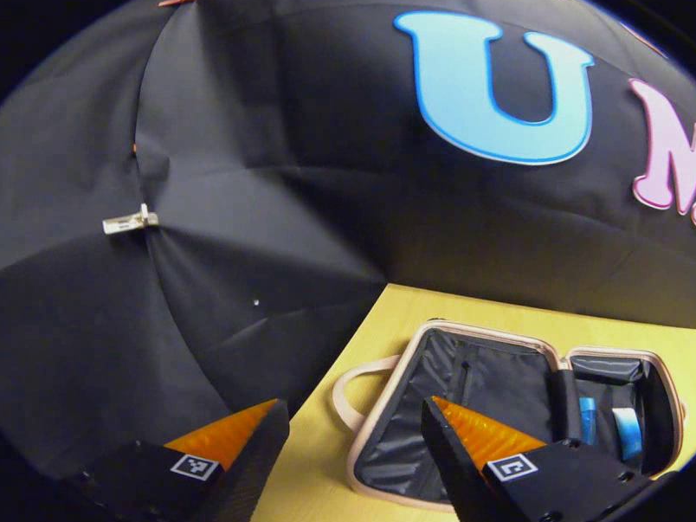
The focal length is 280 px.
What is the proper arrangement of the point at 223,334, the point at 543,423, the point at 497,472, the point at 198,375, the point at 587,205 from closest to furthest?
the point at 497,472 < the point at 543,423 < the point at 587,205 < the point at 198,375 < the point at 223,334

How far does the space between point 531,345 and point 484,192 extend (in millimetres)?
287

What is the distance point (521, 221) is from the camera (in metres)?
0.407

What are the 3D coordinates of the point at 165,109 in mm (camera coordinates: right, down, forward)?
(-335, -320, 352)

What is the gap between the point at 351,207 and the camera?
0.521 meters

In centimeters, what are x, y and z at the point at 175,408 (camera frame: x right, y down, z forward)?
(-34.1, 31.2, 39.2)

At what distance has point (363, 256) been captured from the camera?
0.615 meters

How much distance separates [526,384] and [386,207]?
0.402 m

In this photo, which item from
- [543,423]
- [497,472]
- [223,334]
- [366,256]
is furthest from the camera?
[366,256]

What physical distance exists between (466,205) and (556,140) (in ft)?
0.678

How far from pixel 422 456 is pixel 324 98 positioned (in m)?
0.570

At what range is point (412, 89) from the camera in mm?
333

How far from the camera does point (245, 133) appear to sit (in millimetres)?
447

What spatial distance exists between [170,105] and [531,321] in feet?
2.856

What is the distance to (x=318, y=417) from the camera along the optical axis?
0.982ft

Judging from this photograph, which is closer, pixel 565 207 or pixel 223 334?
pixel 565 207

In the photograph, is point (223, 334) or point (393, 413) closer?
point (393, 413)

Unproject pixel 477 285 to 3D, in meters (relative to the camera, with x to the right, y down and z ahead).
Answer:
(0.278, 0.056, 0.557)

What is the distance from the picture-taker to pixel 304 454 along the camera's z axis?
243 millimetres

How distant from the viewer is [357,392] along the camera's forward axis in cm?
34.4

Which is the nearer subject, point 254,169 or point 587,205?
point 587,205

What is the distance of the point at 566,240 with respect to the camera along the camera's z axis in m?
0.387

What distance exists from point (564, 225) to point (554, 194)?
7.1cm
